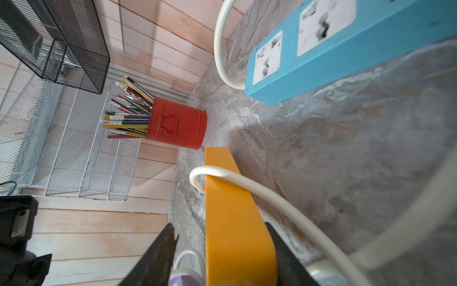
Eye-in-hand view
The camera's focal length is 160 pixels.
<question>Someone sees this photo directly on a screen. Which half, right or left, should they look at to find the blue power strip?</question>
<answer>Right.</answer>
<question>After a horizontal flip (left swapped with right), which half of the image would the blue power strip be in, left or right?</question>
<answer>Left.</answer>
